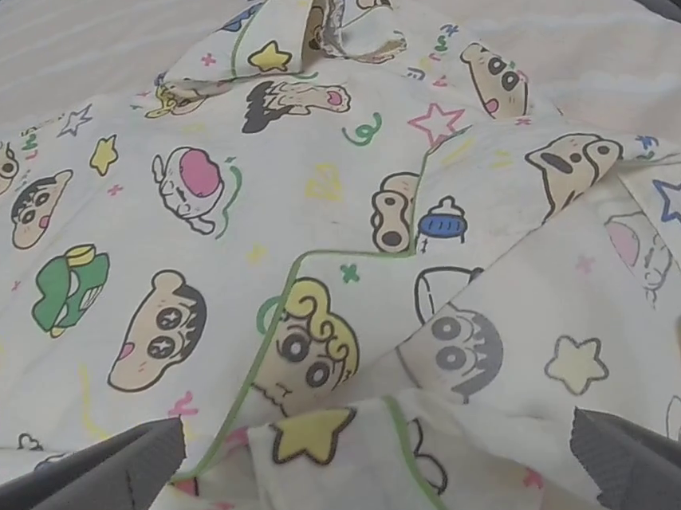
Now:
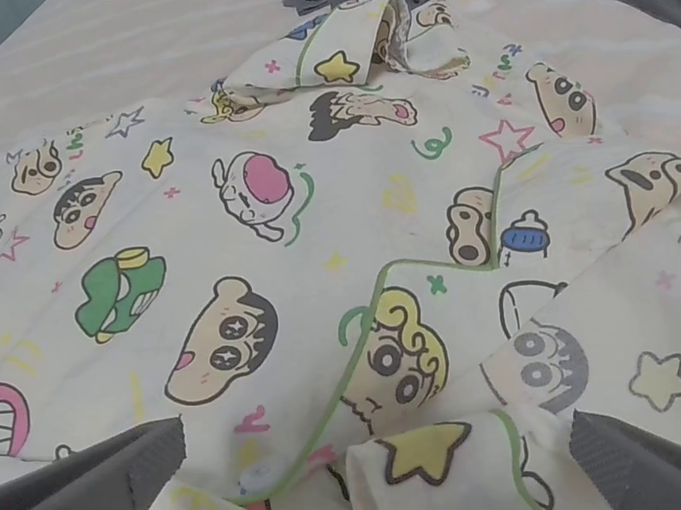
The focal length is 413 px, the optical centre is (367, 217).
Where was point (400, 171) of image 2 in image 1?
[327, 160]
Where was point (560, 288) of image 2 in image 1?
[475, 274]
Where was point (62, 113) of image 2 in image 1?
[19, 113]
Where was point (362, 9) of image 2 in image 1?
out of view
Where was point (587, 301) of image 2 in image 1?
[505, 286]
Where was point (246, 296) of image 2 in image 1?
[181, 288]
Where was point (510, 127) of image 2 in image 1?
[440, 111]
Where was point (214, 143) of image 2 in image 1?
[155, 138]
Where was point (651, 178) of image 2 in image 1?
[571, 162]
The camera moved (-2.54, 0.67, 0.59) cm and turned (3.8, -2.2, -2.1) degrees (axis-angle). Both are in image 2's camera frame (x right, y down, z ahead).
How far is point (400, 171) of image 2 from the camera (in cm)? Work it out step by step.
Same point in image 1: (327, 160)
Lens distortion: small
Without the rotation = (327, 160) rotated by (-3.8, 2.2, 2.1) degrees = (345, 187)
Shift in x = 345 − 400 = -55 px
Pixels from centre = 345 − 367 = -22 px
Depth = (focal length × move right − pixels from centre × move ahead) ÷ shift = (413 × (-2.54) − (-22) × 0.59) ÷ (-55) = (-1049.02 − (-12.98)) ÷ (-55) = -1036.04 ÷ (-55) = 18.8 cm
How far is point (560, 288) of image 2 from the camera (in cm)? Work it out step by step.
Same point in image 1: (475, 274)
Lens distortion: too large to triangulate
Depth ≈ 14.5 cm
